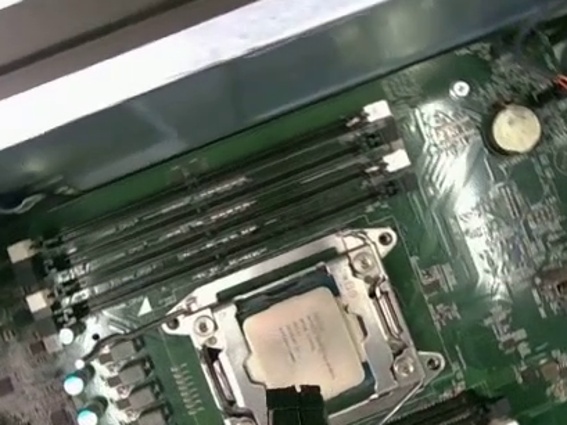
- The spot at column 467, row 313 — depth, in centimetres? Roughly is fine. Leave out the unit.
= 23
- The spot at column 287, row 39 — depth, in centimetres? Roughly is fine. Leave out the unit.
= 8
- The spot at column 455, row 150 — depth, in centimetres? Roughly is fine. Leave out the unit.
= 23
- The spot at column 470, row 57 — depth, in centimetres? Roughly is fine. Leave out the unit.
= 23
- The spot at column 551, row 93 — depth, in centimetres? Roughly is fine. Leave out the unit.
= 22
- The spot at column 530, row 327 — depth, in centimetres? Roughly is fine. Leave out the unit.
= 23
